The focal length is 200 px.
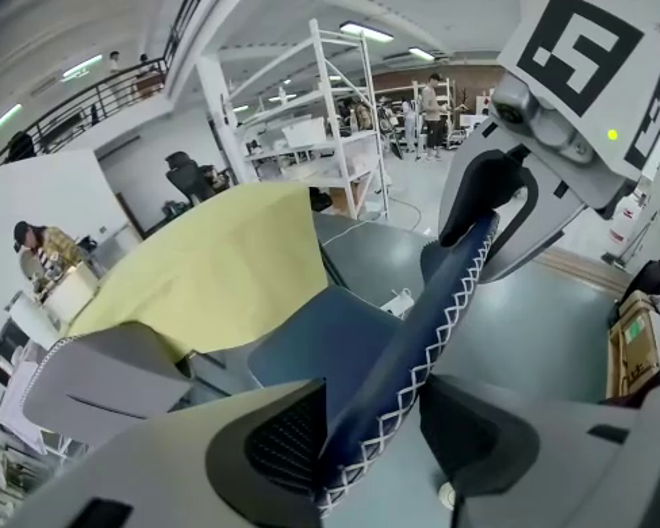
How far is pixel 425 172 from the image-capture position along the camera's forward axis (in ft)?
11.492

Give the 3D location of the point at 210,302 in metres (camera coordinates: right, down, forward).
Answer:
(-0.348, 0.106, 0.564)

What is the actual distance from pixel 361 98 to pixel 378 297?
5.676ft

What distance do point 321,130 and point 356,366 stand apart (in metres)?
1.960

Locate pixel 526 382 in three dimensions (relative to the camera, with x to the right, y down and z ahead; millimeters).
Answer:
(820, 512, 543)

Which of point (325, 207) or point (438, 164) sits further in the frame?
point (438, 164)

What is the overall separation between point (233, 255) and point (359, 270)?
95.9 centimetres

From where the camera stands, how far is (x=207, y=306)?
563 mm

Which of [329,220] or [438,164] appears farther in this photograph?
[438,164]

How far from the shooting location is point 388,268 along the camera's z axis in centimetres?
131.8

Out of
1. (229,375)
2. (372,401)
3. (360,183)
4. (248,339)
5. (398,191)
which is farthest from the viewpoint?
(398,191)

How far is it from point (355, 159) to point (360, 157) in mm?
92

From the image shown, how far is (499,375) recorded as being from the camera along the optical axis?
2.039 feet

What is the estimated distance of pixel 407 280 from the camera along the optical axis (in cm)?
119.1

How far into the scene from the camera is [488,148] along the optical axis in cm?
11.7

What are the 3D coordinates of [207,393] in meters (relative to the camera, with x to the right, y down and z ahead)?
(-0.724, 0.711, 0.993)

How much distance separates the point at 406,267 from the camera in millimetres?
1282

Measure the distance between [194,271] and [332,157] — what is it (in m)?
1.731

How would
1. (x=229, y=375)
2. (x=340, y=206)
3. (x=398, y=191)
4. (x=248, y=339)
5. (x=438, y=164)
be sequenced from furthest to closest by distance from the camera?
(x=438, y=164)
(x=398, y=191)
(x=340, y=206)
(x=229, y=375)
(x=248, y=339)

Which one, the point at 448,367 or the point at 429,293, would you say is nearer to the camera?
the point at 429,293

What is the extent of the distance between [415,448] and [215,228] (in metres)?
1.044

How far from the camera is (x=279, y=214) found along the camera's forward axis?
645mm

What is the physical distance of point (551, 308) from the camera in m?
0.712
